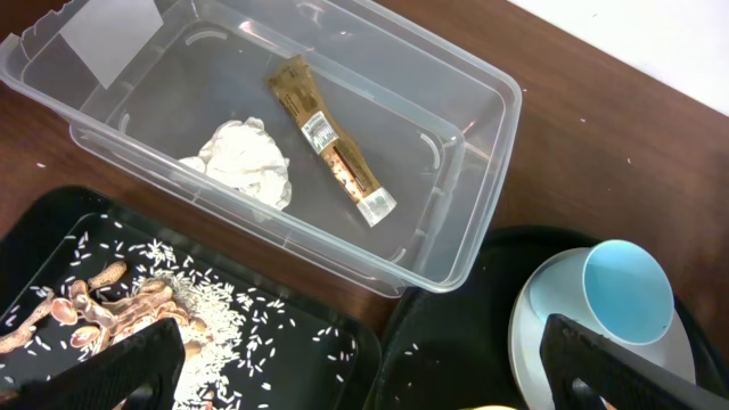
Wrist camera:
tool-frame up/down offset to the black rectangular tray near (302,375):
down by 17.8 cm
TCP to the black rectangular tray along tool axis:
13.3 cm
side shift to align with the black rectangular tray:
left by 4.9 cm
